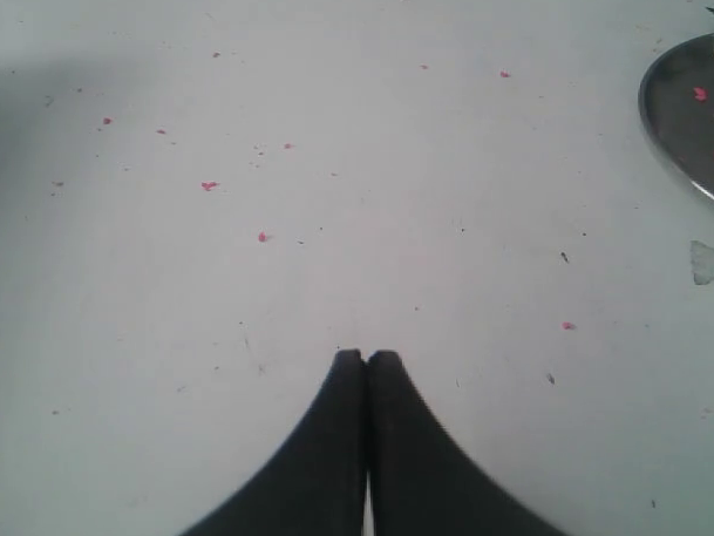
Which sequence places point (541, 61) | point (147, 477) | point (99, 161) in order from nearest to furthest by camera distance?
1. point (147, 477)
2. point (99, 161)
3. point (541, 61)

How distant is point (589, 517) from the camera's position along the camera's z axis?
22.1cm

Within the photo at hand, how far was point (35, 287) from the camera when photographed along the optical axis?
30.6 cm

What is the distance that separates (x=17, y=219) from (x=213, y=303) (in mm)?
143

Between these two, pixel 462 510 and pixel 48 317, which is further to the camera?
pixel 48 317

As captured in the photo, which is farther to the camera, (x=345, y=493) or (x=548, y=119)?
(x=548, y=119)

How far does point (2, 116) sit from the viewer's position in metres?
0.419

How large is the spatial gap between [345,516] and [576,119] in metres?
0.383

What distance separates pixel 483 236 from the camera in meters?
0.321

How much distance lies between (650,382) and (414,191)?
0.162 m

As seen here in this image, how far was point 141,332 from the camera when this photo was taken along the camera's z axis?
0.285m

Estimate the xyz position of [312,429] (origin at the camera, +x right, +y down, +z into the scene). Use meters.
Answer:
(-0.007, 0.024, 0.086)

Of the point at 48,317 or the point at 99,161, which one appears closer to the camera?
the point at 48,317

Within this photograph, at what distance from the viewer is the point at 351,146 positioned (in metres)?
0.382

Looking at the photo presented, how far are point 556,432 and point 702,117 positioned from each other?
10.32 inches

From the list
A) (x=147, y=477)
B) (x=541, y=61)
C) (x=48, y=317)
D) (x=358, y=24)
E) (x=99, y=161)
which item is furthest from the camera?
(x=358, y=24)

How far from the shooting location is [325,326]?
283mm

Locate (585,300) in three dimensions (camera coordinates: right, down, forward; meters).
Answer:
(0.114, 0.016, 0.289)

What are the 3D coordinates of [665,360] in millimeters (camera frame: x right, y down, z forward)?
(139, 41, 264)

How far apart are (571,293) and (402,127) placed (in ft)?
0.551

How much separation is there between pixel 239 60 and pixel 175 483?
34.0 centimetres

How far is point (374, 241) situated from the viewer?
32.1 centimetres

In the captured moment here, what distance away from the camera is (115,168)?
1.225 ft
